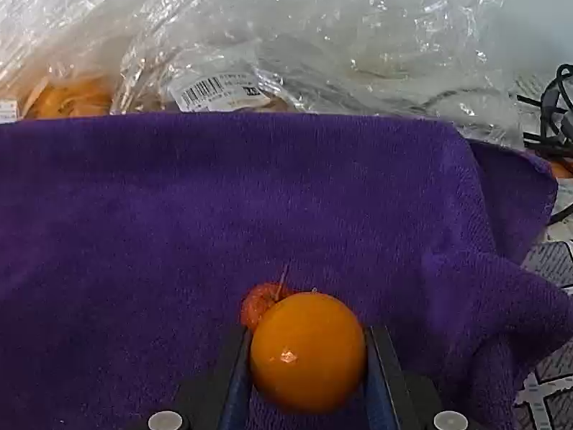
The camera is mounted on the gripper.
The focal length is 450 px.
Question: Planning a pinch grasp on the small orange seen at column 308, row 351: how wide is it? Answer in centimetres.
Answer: about 2.8 cm

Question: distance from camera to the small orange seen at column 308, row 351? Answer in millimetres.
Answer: about 102 mm

